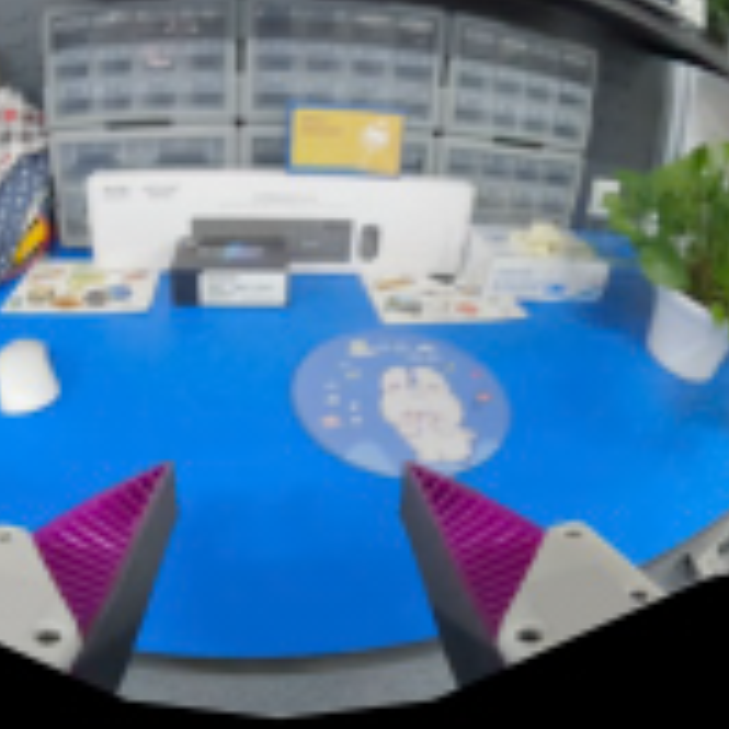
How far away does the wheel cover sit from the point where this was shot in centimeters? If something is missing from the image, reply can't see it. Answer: can't see it
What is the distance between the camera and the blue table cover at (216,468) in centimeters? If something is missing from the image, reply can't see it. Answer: 36.8
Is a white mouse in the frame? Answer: yes
